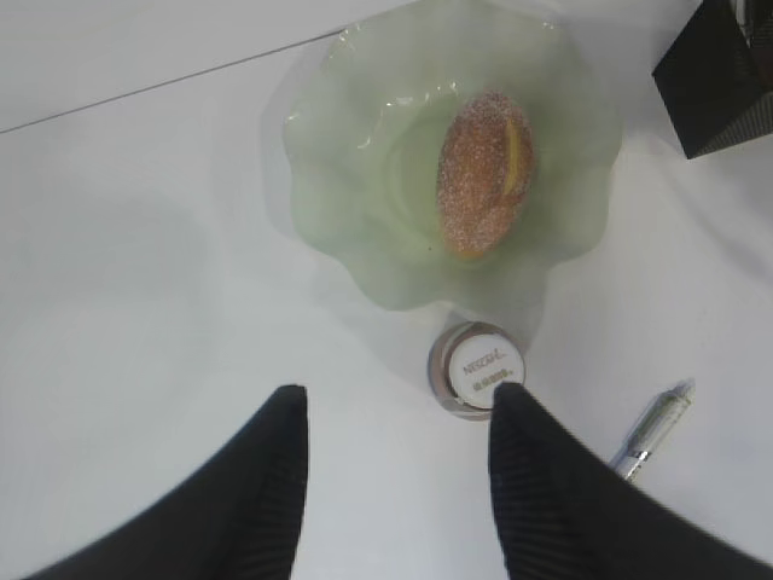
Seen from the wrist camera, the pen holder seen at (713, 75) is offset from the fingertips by 0.195 m right.
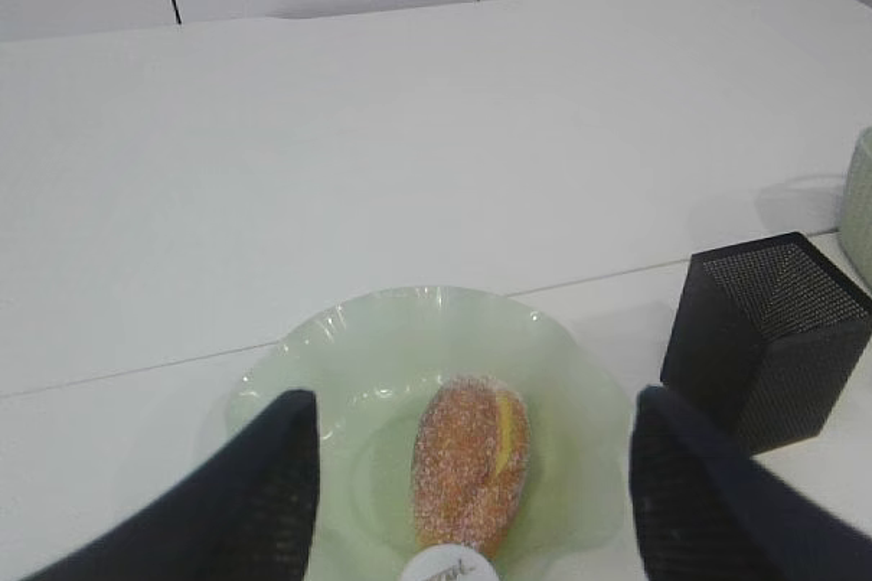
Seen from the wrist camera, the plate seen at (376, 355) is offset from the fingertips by 0.059 m left.
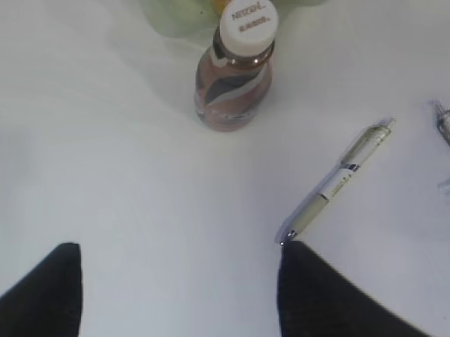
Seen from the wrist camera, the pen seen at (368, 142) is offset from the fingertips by 0.166 m right.
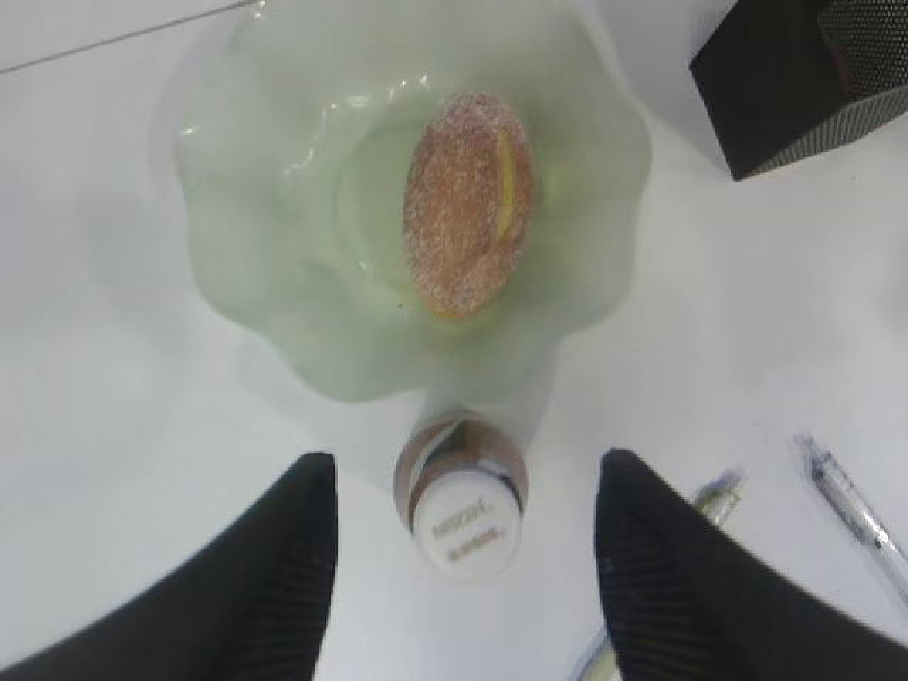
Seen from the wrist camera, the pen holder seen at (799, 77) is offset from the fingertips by 0.142 m right.
